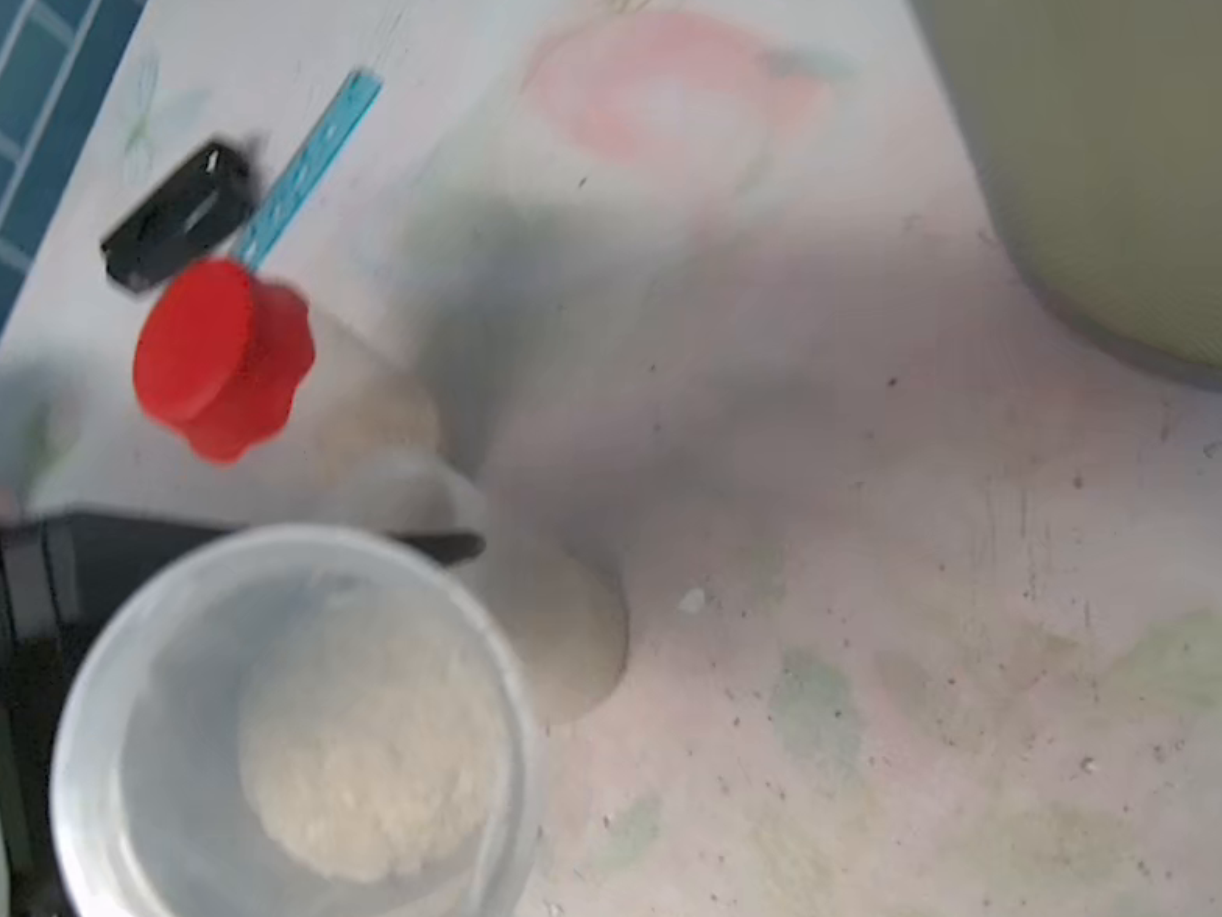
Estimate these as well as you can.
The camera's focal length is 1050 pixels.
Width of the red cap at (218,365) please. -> about 6.6 centimetres
